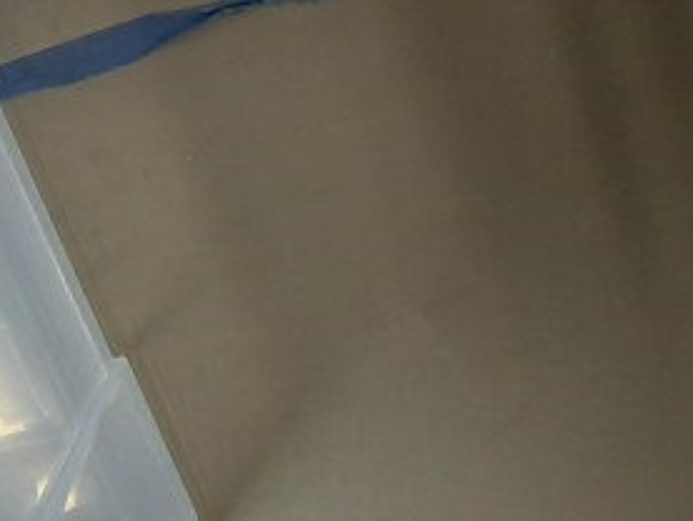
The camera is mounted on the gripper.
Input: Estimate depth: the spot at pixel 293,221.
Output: ~30.6 cm
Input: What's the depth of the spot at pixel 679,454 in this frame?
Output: ~32.3 cm
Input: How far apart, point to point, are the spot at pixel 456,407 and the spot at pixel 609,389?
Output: ~4.3 cm
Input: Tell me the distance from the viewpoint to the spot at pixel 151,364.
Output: ~32.3 cm
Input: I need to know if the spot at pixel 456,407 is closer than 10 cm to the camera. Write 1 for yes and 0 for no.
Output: 0
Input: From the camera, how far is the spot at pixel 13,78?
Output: ~29.7 cm
